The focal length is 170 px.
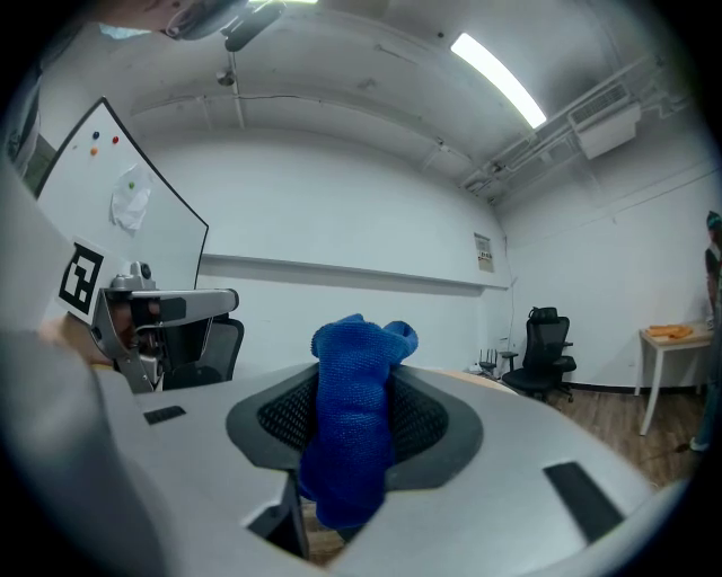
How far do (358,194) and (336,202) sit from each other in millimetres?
254

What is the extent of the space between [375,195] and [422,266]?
34.86 inches

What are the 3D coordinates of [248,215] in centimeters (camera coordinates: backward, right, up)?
(-123.9, -93.3, 56.5)

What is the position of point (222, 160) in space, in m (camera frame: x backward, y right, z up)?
(-1.208, -1.372, 1.231)

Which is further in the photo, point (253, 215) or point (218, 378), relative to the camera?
point (253, 215)

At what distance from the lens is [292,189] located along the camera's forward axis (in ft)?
4.556

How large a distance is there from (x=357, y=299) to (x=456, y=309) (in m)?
1.283

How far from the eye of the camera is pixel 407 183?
1826 mm

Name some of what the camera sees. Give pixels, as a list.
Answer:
- cloth (354,417)

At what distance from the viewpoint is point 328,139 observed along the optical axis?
1614 millimetres

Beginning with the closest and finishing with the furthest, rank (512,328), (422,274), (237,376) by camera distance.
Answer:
(237,376) < (422,274) < (512,328)

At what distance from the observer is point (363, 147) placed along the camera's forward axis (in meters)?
1.740

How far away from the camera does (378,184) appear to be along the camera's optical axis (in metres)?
1.689

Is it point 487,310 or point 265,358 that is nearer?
point 265,358

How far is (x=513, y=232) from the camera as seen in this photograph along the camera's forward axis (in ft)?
6.926

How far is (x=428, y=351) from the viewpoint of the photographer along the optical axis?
5.559 ft

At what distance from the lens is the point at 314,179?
4.823 ft

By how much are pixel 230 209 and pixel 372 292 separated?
1.506 meters
